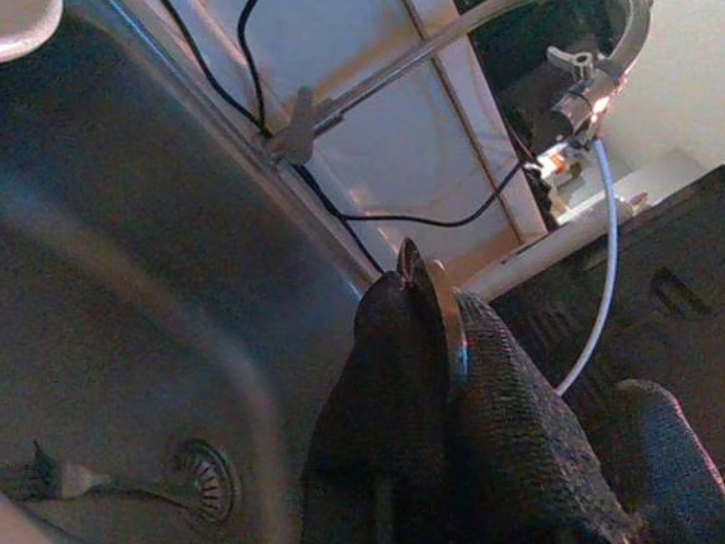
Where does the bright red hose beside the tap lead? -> The hose beside the tap is pale bluish-white, not bright red, and it runs down behind the gripper.
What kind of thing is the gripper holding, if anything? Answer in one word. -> Utensil
Which is the more distant of the drain at (x=202, y=478) and the spot at (x=57, y=478)? -> Farther: the drain
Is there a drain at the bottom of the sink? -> Yes, there is a round drain with slots in the bottom of the sink.
